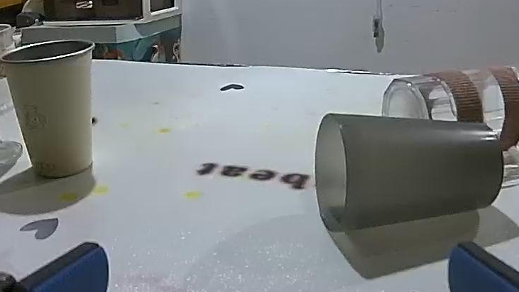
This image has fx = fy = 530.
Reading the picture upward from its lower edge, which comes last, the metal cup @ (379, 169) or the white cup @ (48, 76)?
the white cup
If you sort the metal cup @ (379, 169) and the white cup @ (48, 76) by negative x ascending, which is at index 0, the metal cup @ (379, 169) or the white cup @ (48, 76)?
the metal cup
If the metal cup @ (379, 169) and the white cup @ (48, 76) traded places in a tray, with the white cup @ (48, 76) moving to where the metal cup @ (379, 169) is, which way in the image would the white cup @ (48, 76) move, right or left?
right
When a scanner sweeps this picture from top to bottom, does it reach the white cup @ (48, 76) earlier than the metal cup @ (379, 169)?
yes
